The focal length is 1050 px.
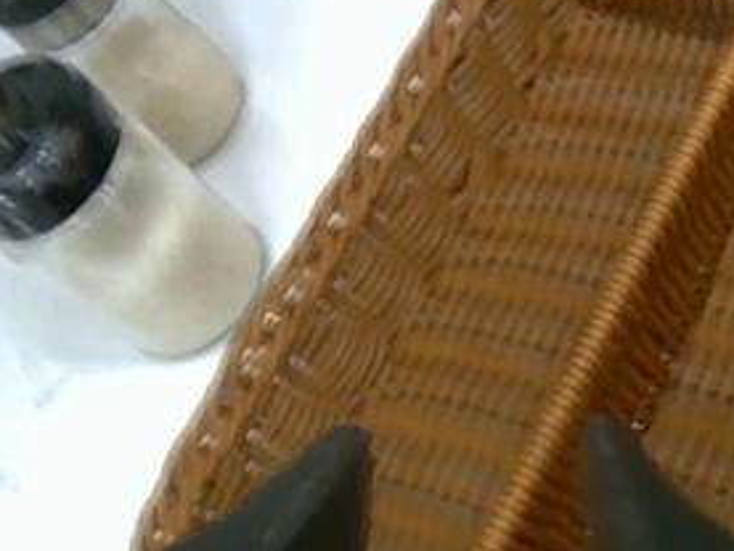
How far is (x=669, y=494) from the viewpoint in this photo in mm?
107

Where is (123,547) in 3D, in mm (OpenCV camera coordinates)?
(-85, 96, 379)

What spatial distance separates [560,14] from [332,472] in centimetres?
29.7

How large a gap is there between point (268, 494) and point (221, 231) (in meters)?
0.281

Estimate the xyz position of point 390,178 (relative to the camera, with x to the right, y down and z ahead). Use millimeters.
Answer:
(8, -31, 337)

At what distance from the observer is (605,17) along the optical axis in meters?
0.387

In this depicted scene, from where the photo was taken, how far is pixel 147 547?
0.295 meters

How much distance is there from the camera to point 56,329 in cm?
44.8

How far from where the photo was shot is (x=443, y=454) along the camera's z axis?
32.8 cm

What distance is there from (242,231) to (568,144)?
127mm

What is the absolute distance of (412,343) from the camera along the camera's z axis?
13.93 inches

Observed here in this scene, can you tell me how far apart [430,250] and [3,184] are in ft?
0.441

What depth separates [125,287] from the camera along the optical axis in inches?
14.41

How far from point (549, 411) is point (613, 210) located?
108mm

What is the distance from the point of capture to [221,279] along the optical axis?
390 mm

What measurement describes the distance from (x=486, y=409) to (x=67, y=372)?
0.188 m

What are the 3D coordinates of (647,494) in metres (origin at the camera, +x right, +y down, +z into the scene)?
(0.029, 0.023, 0.106)

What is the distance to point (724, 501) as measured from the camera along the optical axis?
0.281 m
